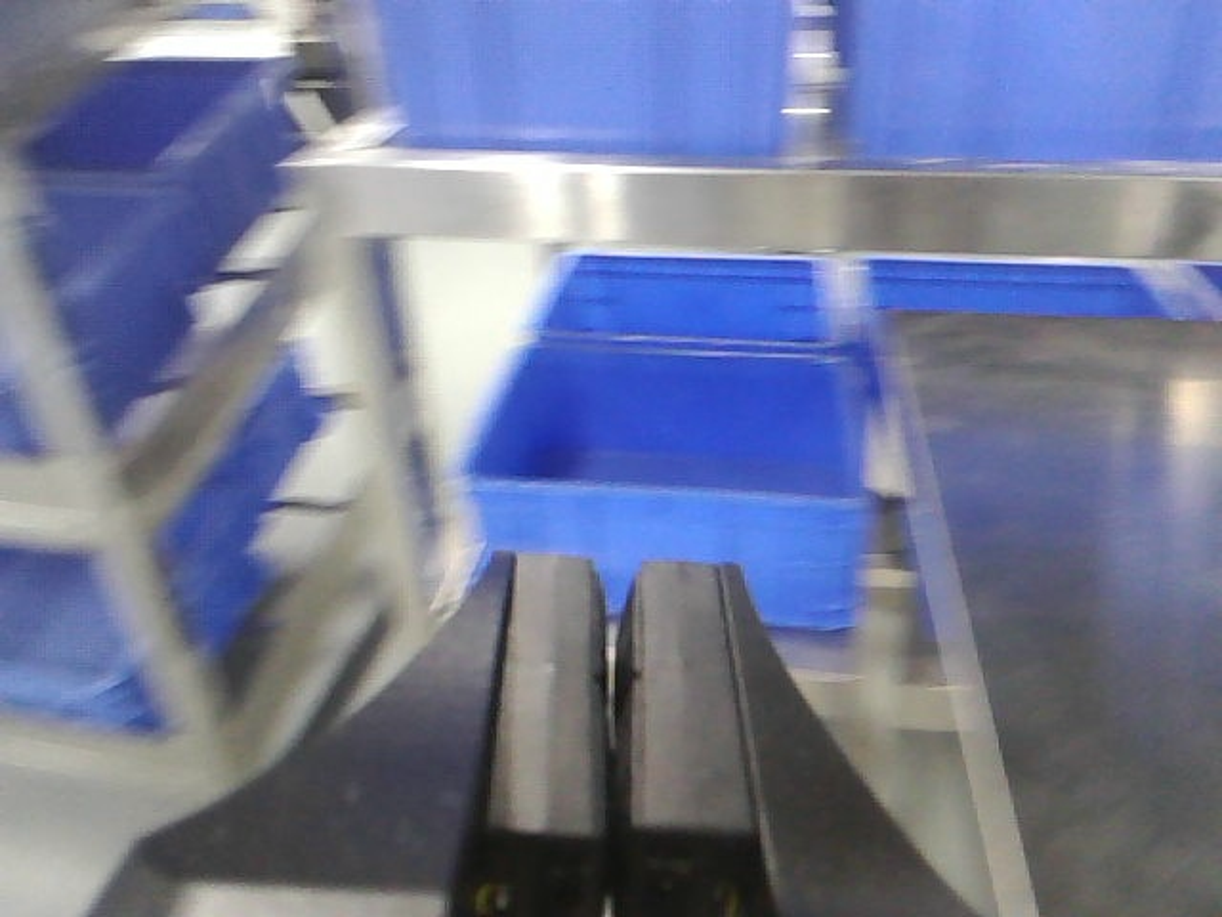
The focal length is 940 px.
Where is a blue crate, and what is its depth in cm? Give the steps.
Location: (655, 77)
Edges: (384, 78), (785, 78)
Span in pixels = 785 − 384 = 401 px
Real span ≈ 28.5 cm
Distance = focal length × real span / span in pixels = 940 × 28.5 / 401 = 66.8 cm
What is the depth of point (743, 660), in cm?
9.4
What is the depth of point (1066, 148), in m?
0.635
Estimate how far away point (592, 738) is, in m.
0.085
